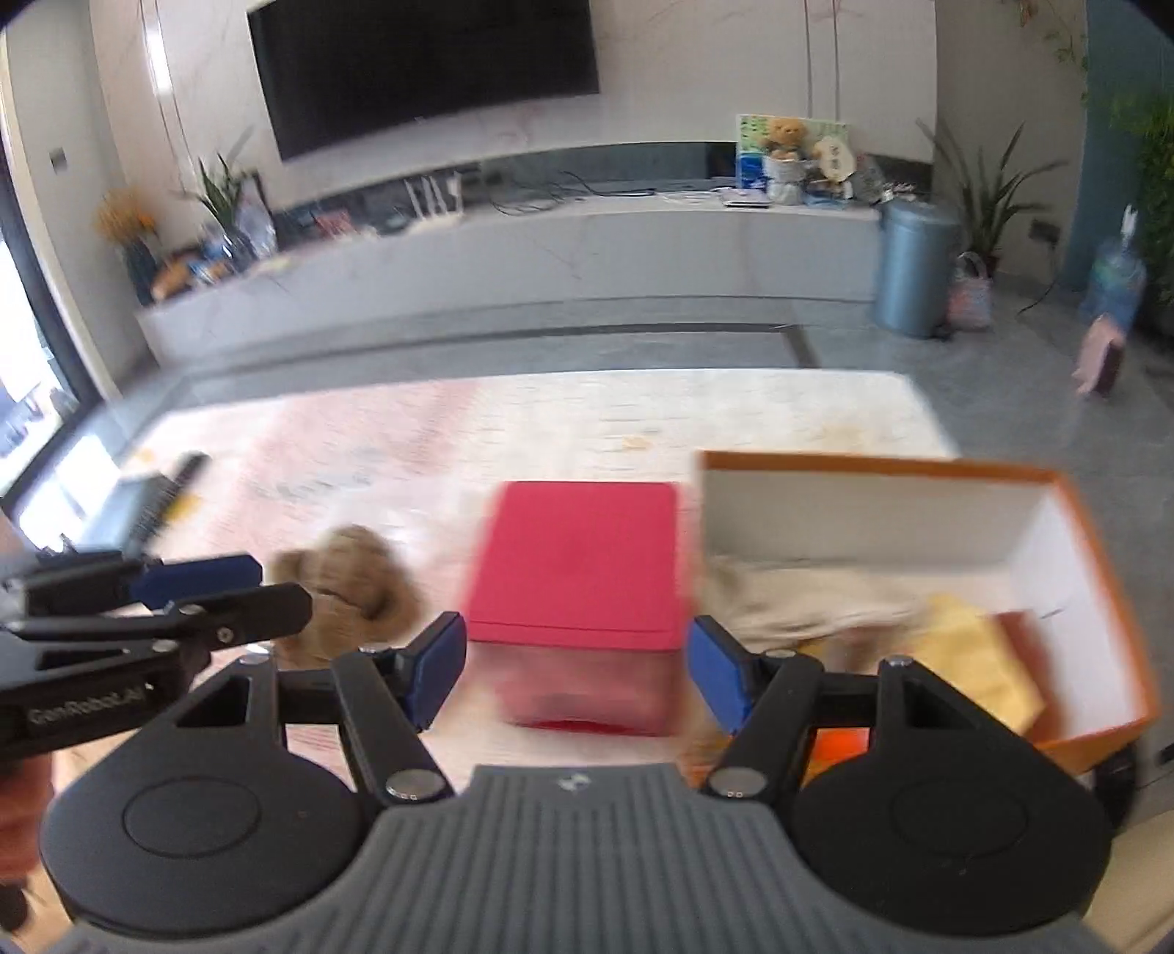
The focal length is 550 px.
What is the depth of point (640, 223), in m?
1.531
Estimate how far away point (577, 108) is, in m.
1.487
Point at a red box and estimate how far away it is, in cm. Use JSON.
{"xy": [577, 607], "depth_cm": 27.2}
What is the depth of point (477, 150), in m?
1.622
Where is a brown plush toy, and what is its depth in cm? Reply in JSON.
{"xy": [365, 597], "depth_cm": 37.1}
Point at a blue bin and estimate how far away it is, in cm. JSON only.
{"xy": [923, 236], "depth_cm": 119.0}
